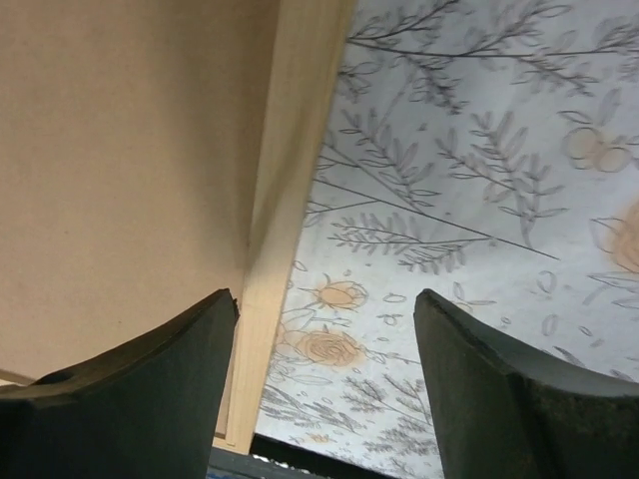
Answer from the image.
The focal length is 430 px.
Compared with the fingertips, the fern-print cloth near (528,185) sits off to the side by 6 cm right.
